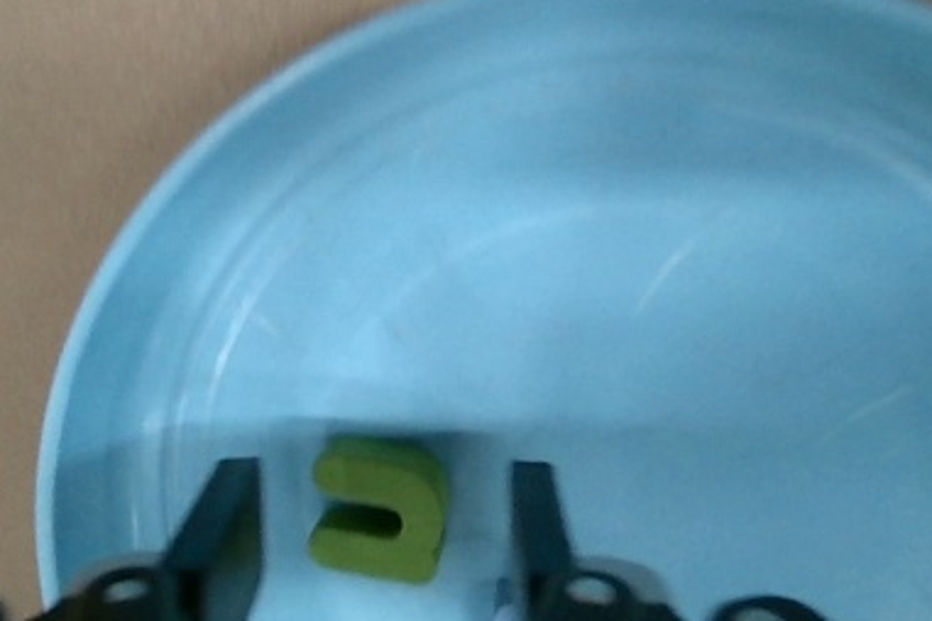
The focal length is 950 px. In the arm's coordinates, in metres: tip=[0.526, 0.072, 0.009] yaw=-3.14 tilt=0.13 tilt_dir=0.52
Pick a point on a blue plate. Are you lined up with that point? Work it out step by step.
Blue plate: at (837, 299)
Where the gripper would land: (384, 538)
Offset right in the image ~ 0.077 m
Offset up in the image ~ 0.043 m
Image right, in the arm's axes = (cos(yaw), sin(yaw)) = (cos(-3.14), sin(-3.14)) = (-1.000, -0.002)
Image up, in the arm's axes = (-sin(yaw), cos(yaw)) = (0.002, -1.000)
Move = offset right * image right + offset up * image up = 0.077 * (-1.000, -0.002) + 0.043 * (0.002, -1.000) = (-0.077, -0.043) m
New position = tip + move = (0.526, 0.072) + (-0.077, -0.043) = (0.449, 0.029) m
Distance to move = sqrt((-0.077)**2 + (-0.043)**2) = 0.088 m
Lined up (within 0.02 m)? 0.088 >= 0.02, so no
